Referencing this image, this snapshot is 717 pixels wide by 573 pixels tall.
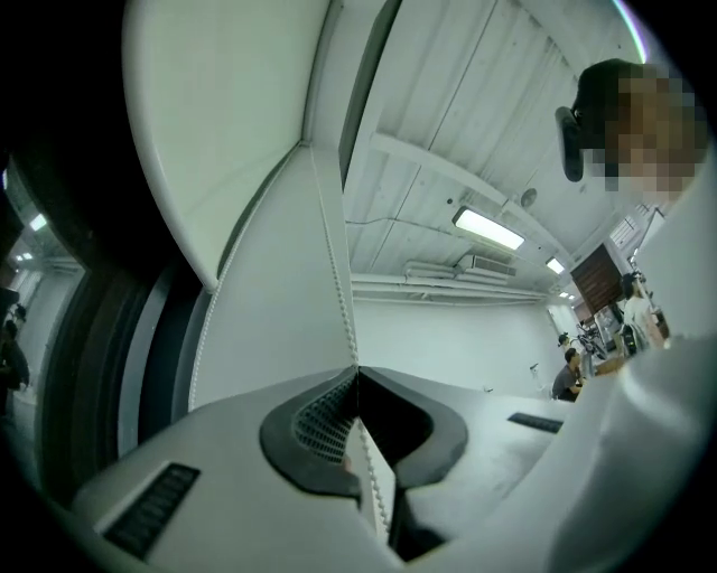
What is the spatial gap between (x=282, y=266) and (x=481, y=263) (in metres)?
2.65

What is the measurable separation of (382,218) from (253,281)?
1.56 meters

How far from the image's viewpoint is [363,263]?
2.12m

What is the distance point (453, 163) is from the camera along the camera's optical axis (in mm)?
1042

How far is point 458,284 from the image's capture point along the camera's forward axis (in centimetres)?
222.2

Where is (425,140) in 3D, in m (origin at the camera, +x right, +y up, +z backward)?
(0.511, 1.126, -1.021)

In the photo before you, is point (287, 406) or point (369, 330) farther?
point (369, 330)

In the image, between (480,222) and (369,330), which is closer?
(480,222)

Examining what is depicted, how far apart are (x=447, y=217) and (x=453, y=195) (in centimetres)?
26.9

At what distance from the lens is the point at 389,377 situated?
0.09 meters

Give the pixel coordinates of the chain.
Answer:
[328, 237]

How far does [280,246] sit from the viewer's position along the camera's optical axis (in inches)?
12.07

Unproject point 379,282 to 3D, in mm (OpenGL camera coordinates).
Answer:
(231, 34, -1920)

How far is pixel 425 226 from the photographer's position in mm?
1738

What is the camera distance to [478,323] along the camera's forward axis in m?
2.54

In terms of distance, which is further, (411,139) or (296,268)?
(411,139)

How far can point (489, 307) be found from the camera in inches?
110.79

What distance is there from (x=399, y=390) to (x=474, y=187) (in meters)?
1.77
